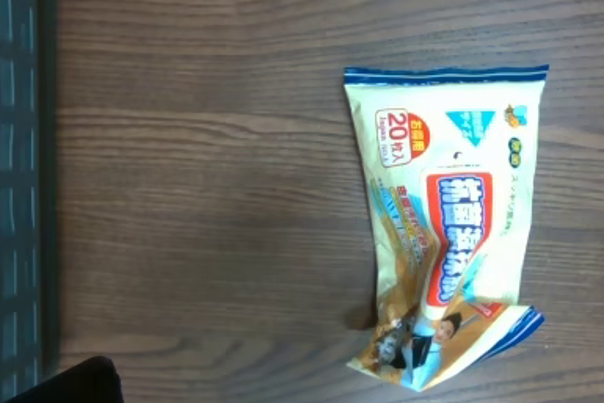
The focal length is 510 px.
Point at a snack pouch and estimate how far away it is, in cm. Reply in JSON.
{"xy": [444, 121], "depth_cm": 32.7}
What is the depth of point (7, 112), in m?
0.29
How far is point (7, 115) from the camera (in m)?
0.29
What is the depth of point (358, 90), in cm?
34.1
